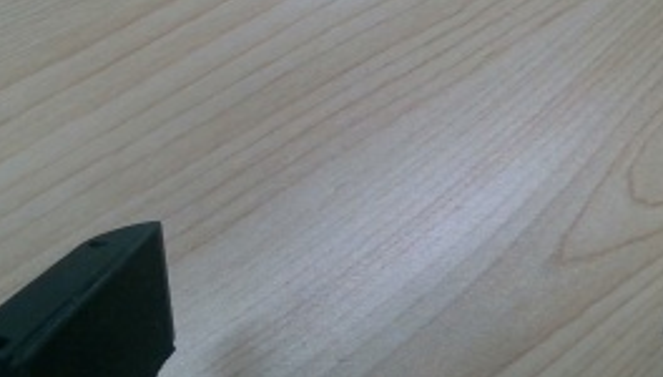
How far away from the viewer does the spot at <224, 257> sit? around 13.5 centimetres
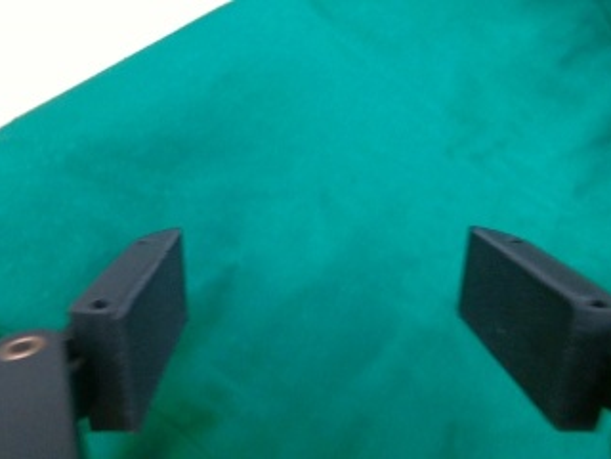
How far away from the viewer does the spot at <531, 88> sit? around 19.0 centimetres
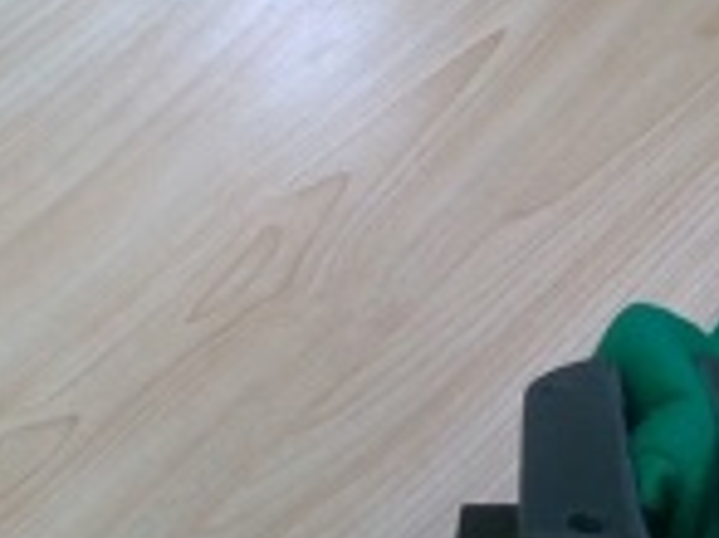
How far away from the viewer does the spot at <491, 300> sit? around 27.9 centimetres
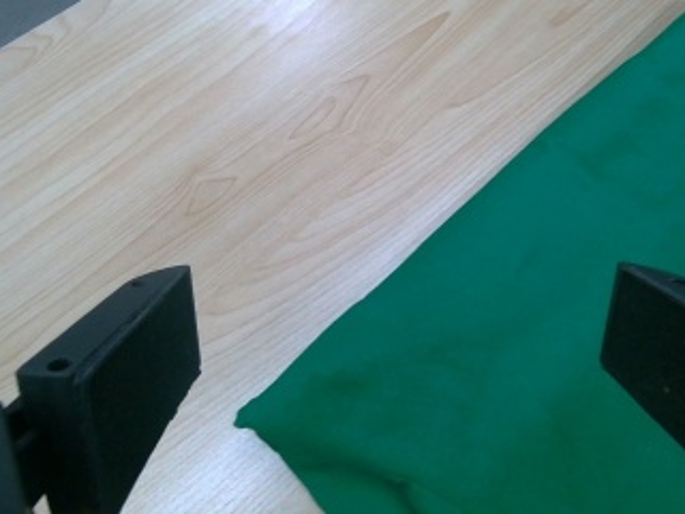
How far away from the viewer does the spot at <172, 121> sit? around 26.6 centimetres
